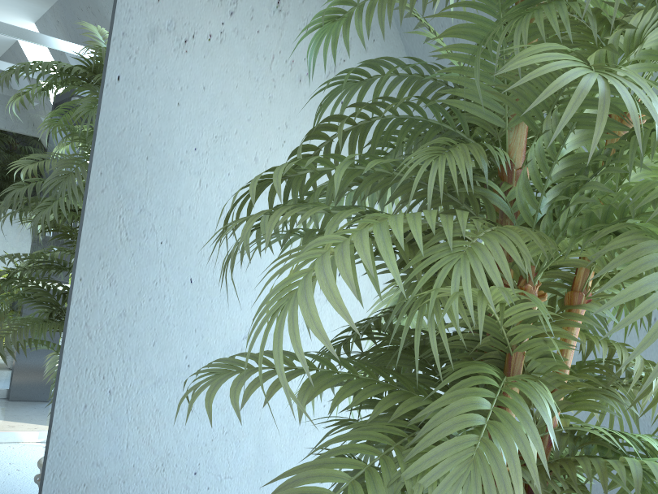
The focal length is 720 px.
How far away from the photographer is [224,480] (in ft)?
6.50

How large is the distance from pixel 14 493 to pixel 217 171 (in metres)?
0.92

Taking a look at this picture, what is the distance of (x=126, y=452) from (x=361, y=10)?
1.24 m

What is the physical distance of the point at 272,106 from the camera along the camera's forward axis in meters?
1.99

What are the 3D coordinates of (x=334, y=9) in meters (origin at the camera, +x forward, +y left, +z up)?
(1.20, -0.01, 0.39)

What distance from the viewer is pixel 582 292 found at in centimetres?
102

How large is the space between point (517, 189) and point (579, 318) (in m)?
0.22

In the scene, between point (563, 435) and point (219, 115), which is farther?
point (219, 115)

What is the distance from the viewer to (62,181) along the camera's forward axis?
68.2 inches

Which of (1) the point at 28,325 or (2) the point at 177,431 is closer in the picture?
(1) the point at 28,325

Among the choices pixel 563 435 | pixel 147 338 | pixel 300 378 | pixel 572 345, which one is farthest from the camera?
pixel 300 378

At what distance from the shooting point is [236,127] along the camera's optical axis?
194 centimetres

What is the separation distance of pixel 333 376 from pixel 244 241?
275 millimetres

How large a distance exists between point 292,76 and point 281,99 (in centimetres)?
7

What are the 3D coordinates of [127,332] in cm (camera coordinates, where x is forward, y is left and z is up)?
(182, 50, -21)

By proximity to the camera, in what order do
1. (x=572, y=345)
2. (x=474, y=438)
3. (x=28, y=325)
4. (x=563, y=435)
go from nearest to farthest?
(x=474, y=438) → (x=572, y=345) → (x=563, y=435) → (x=28, y=325)

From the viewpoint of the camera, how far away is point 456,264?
0.76m

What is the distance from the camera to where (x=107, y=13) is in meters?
1.76

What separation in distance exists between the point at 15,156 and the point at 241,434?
3.02ft

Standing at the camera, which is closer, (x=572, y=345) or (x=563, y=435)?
(x=572, y=345)

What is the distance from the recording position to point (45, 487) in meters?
1.73

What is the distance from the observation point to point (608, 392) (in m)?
1.14

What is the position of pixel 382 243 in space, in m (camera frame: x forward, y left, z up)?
(0.74, -0.05, 0.00)
